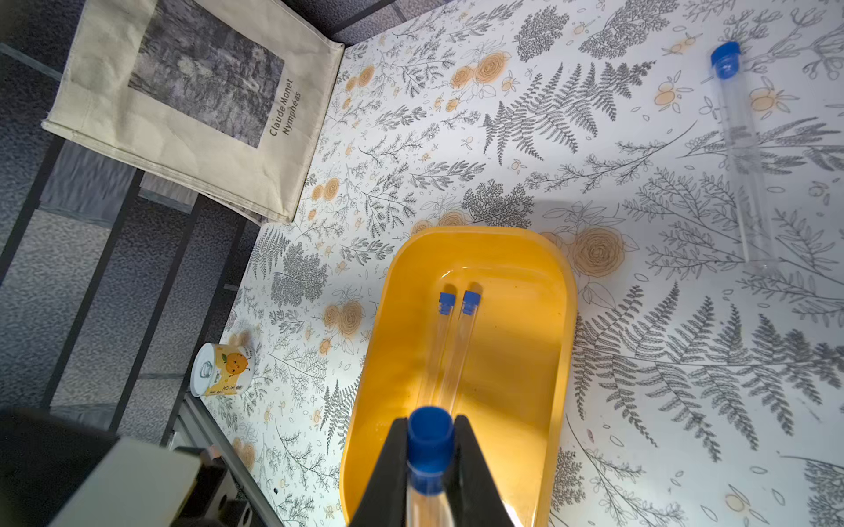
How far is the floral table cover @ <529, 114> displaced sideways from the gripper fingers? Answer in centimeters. Right by 10.5 centimeters
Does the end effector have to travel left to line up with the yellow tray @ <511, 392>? Nope
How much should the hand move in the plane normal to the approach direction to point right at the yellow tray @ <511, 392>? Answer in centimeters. Right by 7.0 centimeters, down by 11.1 centimeters
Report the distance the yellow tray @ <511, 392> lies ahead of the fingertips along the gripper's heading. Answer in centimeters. 11.5 centimeters
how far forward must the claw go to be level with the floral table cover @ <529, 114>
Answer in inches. 11.1 inches
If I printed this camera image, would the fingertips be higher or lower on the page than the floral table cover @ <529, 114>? Lower
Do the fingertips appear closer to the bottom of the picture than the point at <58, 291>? Yep
